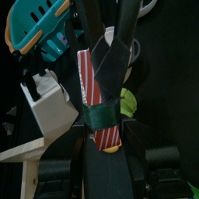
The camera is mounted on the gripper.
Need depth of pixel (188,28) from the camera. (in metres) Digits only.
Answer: 0.295
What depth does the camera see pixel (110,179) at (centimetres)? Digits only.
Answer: 27.4
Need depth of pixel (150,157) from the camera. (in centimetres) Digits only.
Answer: 7.2
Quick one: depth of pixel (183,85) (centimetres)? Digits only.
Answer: 26.6
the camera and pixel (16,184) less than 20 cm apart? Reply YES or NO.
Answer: NO.
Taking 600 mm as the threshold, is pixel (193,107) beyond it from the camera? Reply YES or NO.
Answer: NO.
